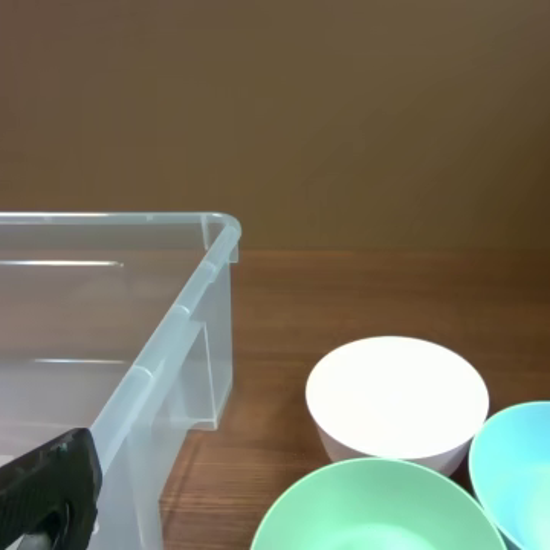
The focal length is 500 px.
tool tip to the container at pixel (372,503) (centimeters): 20.7
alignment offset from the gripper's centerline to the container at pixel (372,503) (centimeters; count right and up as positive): [1.3, -16.3]
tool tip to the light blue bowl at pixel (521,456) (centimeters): 26.1
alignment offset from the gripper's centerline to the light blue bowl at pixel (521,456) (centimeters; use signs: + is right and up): [11.0, -16.6]
